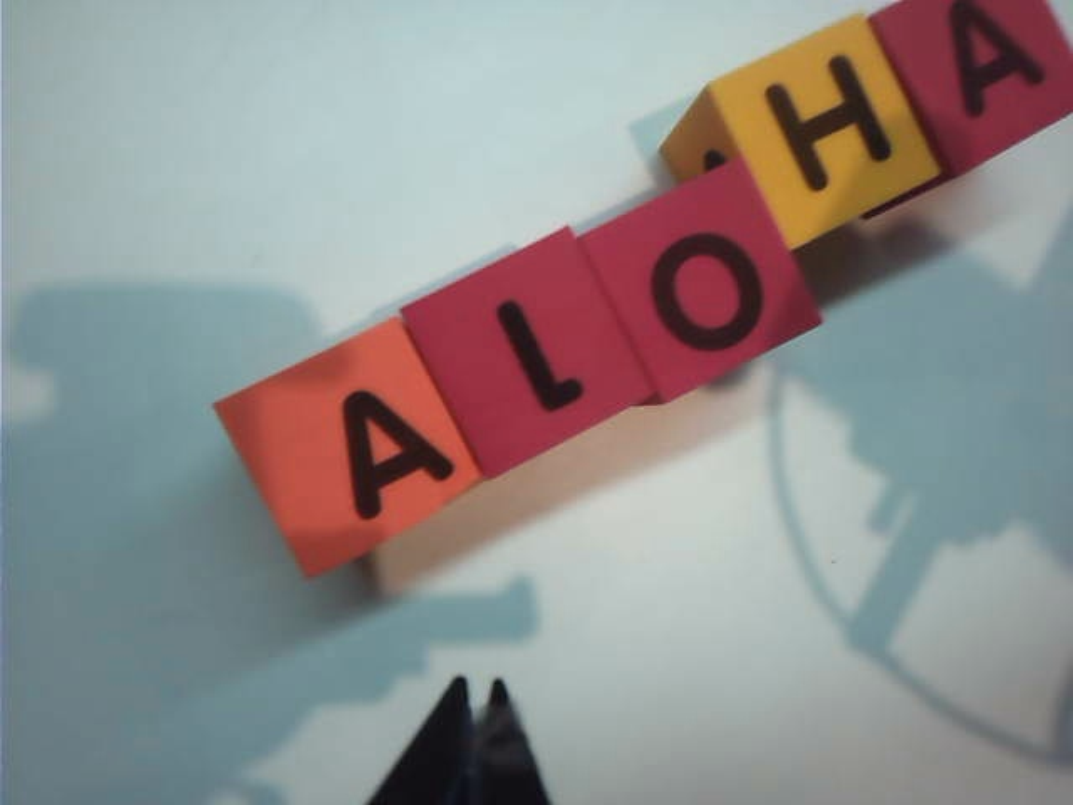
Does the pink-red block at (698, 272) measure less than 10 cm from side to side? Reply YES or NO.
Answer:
YES
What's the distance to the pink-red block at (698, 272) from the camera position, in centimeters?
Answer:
Roughly 20.5 cm.
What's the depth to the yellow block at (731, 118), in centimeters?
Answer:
20.8 cm.
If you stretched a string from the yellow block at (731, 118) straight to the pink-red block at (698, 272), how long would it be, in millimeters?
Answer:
~44 mm
